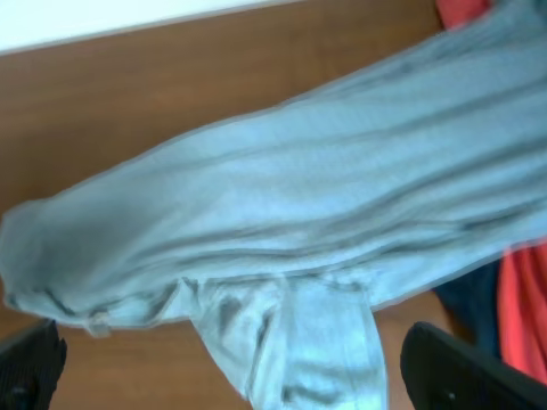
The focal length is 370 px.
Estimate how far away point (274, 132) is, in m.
0.411
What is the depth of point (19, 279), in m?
0.386
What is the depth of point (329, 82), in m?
0.428
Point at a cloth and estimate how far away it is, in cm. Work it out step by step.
Pixel: (334, 199)
Endpoints: (278, 106), (383, 361)
Apparent span = sqrt((383 - 278)^2 + (361 - 106)^2) = 276 px
Real span: about 27.6 cm
Distance = focal length * real span / apparent span = 370 * 27.6 / 276 = 37.0 cm
